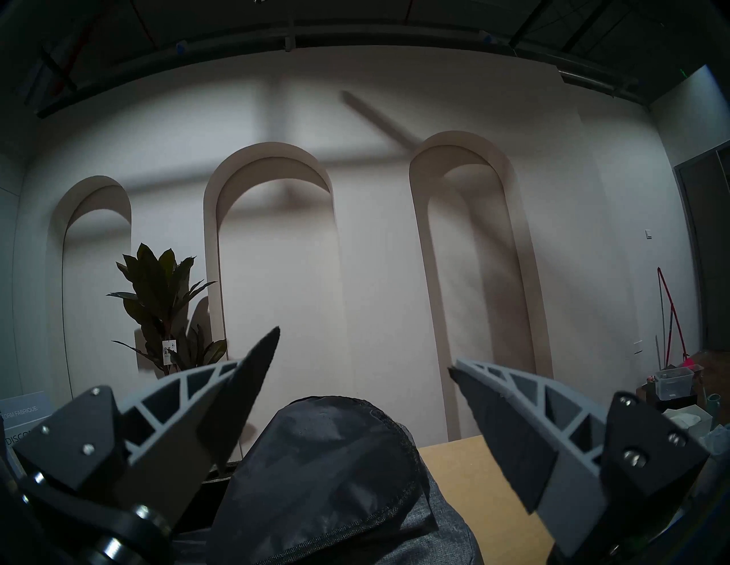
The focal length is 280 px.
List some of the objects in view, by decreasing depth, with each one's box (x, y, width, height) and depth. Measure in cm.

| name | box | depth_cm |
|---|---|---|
| white sign | [162, 340, 15, 25] | 133.0 |
| green potted plant | [108, 244, 119, 131] | 129.3 |
| black backpack | [173, 396, 310, 169] | 22.5 |

